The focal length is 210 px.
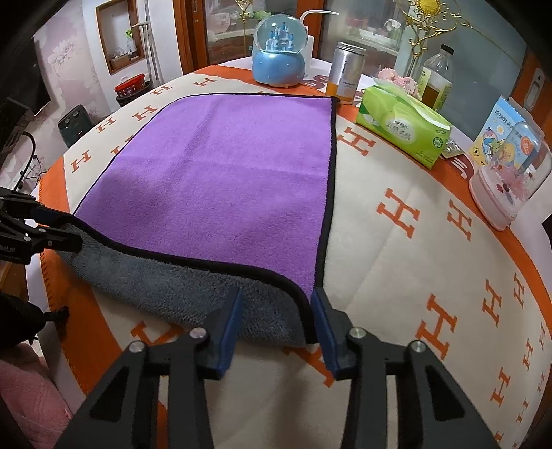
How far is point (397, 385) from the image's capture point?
0.198ft

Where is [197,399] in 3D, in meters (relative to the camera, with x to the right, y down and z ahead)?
(-0.024, 0.048, 0.046)

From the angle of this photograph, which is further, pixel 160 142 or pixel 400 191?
pixel 160 142

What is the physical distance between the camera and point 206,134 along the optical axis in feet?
0.758

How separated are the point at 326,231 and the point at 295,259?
0.120ft

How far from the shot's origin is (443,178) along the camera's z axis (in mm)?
227

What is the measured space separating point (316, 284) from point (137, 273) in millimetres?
136

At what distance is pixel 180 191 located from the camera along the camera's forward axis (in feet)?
0.607

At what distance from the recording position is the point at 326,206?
18.3cm

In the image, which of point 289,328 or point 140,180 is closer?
point 289,328

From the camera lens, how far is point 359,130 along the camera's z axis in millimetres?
257

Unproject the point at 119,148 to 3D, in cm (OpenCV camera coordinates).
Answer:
(-24.1, -13.6, 23.4)

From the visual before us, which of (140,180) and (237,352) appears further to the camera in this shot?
(140,180)

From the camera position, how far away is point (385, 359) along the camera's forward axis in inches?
2.51

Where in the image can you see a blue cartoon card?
[497,135]

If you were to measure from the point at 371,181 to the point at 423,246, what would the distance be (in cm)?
8.8

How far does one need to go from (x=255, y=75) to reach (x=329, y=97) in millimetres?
158

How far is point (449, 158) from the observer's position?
0.259 meters
